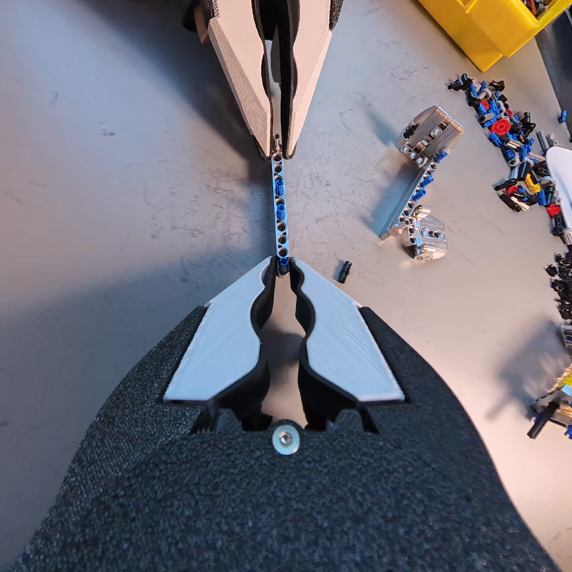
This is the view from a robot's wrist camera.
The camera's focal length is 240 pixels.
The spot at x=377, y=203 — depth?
19.0 centimeters
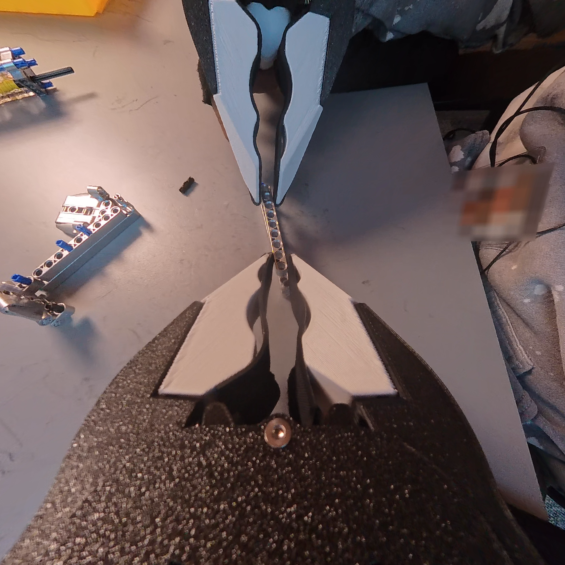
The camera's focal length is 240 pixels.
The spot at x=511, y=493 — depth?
14.0 centimeters
